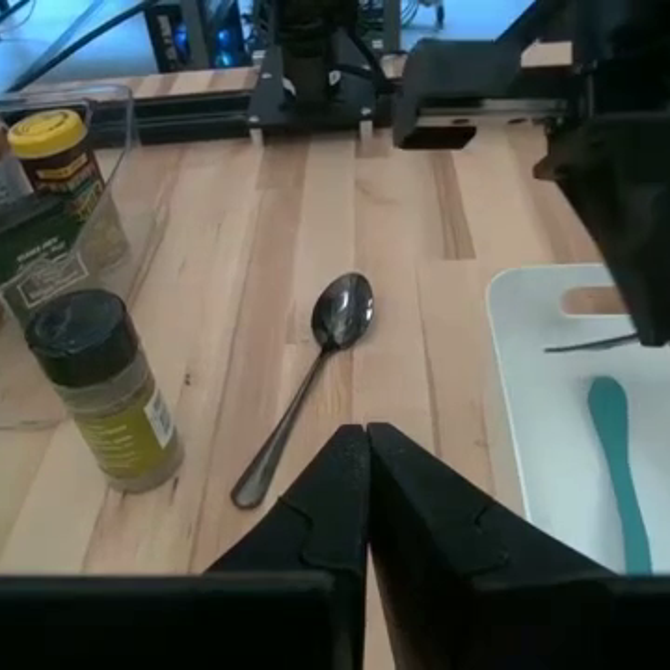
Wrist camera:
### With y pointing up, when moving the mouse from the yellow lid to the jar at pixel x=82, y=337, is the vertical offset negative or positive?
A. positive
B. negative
B.

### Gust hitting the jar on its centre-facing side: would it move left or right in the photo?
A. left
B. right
A.

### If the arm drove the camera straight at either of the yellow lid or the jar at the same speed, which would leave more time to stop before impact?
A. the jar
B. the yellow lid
B.

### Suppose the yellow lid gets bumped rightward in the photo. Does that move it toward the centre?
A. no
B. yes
B.

